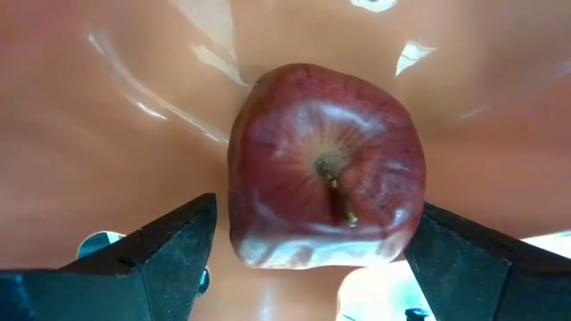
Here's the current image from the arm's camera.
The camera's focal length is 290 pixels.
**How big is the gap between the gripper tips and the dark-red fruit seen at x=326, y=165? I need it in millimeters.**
roughly 36 mm

